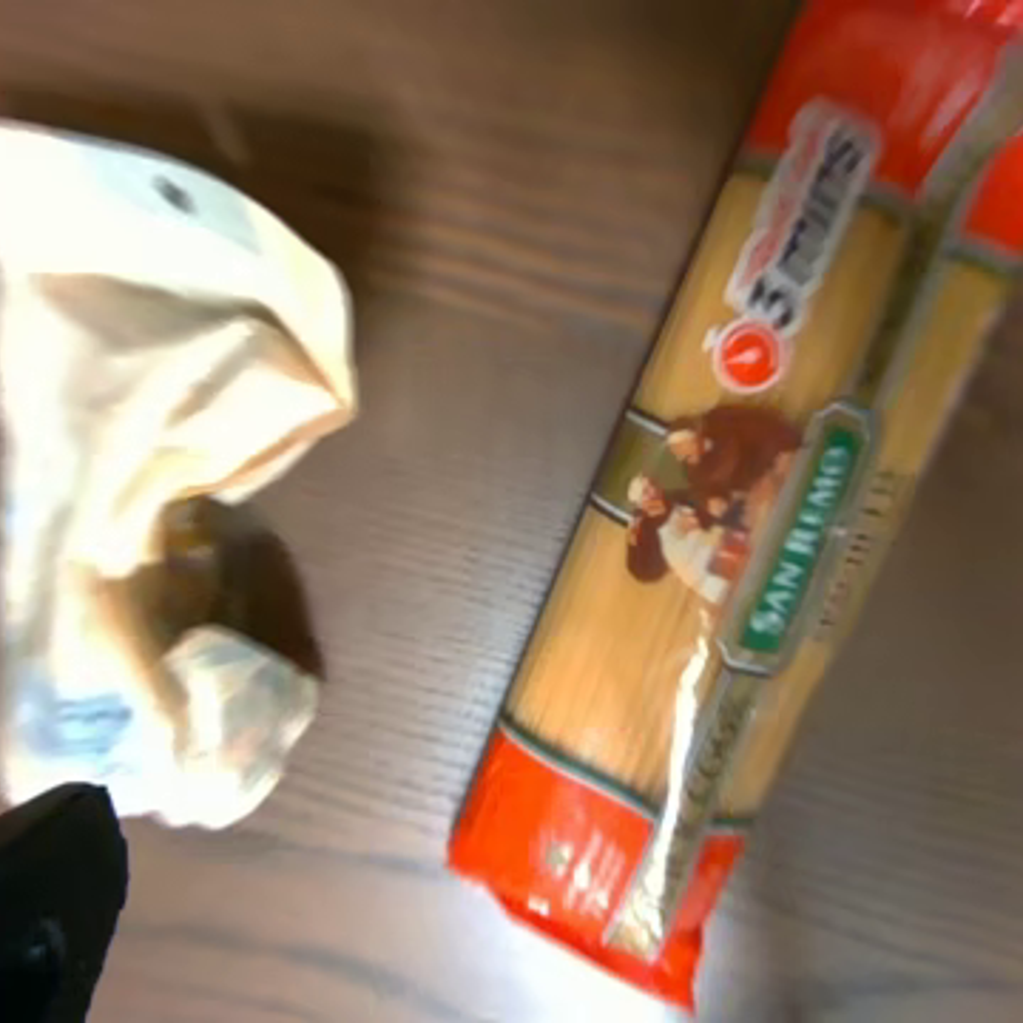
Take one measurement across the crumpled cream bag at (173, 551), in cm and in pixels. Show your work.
Actual size ≈ 20.3 cm
Endpoints: (128, 146), (205, 827)
Size in the image = sqrt((205 - 128)^2 + (827 - 146)^2) = 685 px
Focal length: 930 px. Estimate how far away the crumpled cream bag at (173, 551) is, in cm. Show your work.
Distance from the camera = focal length * actual size / size in the image = 930 * 20.3 / 685 = 27.6 cm
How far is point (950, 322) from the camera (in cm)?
25.6
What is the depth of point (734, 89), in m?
0.27
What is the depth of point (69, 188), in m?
0.26
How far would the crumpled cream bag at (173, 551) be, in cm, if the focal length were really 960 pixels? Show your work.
Distance from the camera = focal length * actual size / size in the image = 960 * 20.3 / 685 = 28.4 cm
